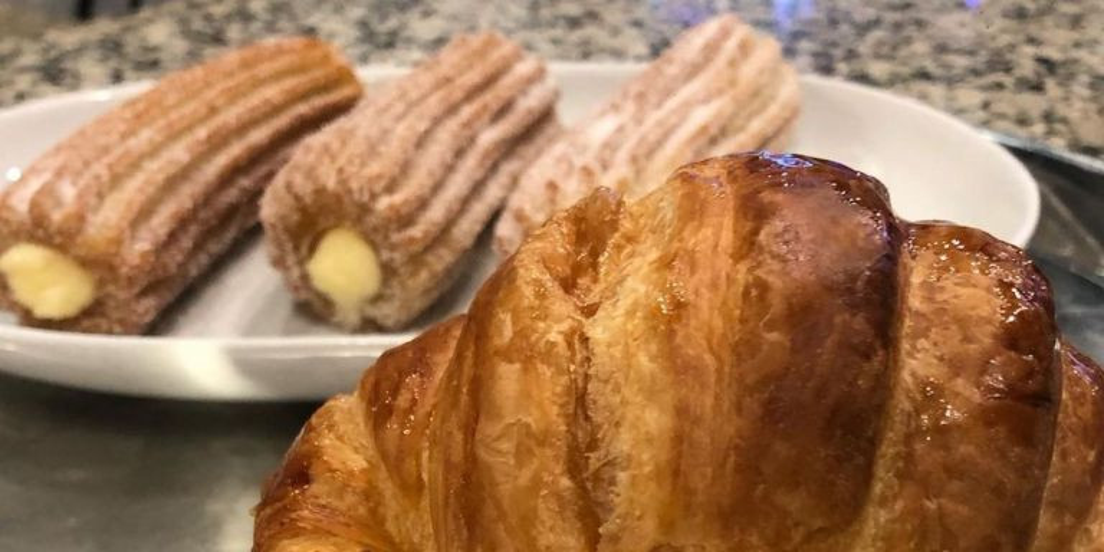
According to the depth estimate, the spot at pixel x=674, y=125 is forty-four centimetres from the camera.
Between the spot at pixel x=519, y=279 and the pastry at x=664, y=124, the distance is nineteen centimetres.
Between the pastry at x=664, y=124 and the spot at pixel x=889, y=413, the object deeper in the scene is the pastry at x=664, y=124.
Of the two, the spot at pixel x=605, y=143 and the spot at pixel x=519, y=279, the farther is the spot at pixel x=605, y=143.
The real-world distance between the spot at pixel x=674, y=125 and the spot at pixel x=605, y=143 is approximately two centimetres.
